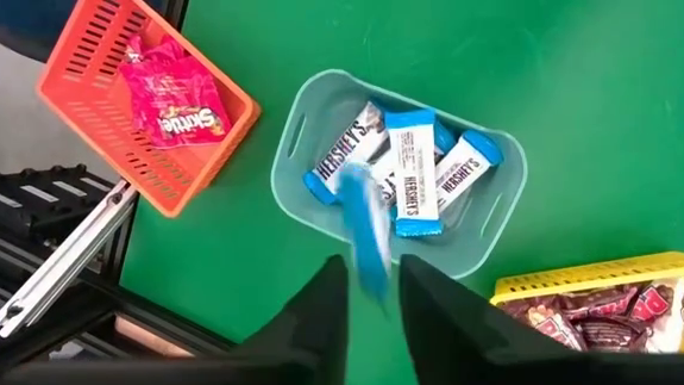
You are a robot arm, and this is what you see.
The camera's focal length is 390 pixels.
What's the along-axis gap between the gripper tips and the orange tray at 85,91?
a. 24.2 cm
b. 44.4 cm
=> a
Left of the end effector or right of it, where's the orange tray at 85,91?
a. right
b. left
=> b
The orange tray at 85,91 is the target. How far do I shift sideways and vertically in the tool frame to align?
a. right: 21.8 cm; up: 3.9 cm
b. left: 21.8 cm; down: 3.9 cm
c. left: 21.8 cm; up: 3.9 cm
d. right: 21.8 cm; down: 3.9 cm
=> c
